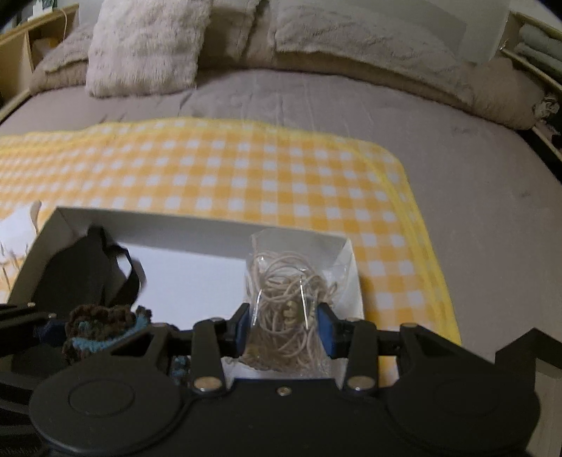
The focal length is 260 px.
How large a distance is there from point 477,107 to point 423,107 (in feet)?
1.018

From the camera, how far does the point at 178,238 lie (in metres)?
0.237

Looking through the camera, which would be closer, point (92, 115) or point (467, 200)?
point (467, 200)

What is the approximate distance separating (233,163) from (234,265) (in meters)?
0.164

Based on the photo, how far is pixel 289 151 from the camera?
0.377 meters

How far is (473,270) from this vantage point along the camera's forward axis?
0.950 ft

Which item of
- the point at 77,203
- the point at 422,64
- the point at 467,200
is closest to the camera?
the point at 77,203

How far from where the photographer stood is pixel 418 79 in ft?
2.020

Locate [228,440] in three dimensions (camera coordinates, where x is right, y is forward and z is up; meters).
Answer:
(-0.011, 0.039, -0.038)

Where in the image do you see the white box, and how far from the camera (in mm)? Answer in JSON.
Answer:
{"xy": [67, 218], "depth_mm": 217}

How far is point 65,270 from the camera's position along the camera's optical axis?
0.627ft

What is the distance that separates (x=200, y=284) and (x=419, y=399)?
8.58 inches

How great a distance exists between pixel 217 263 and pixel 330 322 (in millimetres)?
172

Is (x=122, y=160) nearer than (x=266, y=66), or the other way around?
(x=122, y=160)

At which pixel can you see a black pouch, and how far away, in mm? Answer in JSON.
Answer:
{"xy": [77, 278], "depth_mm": 189}

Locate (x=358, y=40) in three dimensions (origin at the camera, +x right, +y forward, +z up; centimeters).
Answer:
(20.5, 55.4, 57.3)

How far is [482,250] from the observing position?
31.4 centimetres

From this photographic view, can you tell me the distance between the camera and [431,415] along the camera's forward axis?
0.041 meters

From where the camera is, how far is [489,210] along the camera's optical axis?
0.375m
